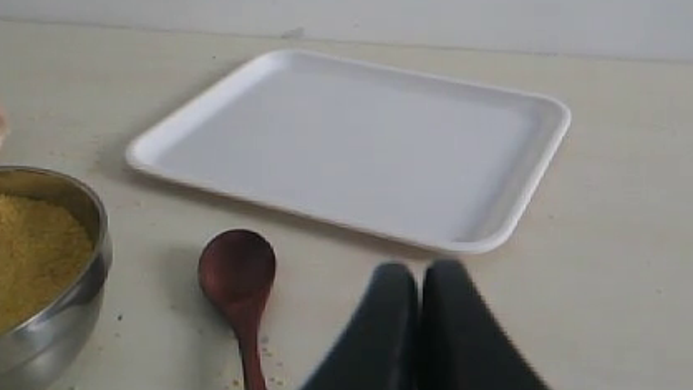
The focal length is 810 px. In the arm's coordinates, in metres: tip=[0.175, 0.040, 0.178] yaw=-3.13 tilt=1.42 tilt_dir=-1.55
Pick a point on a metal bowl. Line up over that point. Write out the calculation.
Metal bowl: pixel (22, 352)
Where the gripper would land: below the image
Gap right in the image ≈ -0.158 m
Gap up in the image ≈ 0.144 m
Image right, in the arm's axes = (cos(yaw), sin(yaw)) = (cos(-3.13), sin(-3.13)) = (-1.000, -0.012)
Image up, in the arm's axes = (-sin(yaw), cos(yaw)) = (0.012, -1.000)
Move = gap right × image right + gap up × image up = -0.158 × (-1.000, -0.012) + 0.144 × (0.012, -1.000) = (0.160, -0.142) m
Target = tip + move = (0.175, 0.040) + (0.160, -0.142) = (0.335, -0.102) m
Length of the move = √(0.160² + (-0.142)²) = 0.214 m
Lined up before moving (within 0.02 m)? 0.214 ≥ 0.02, so no
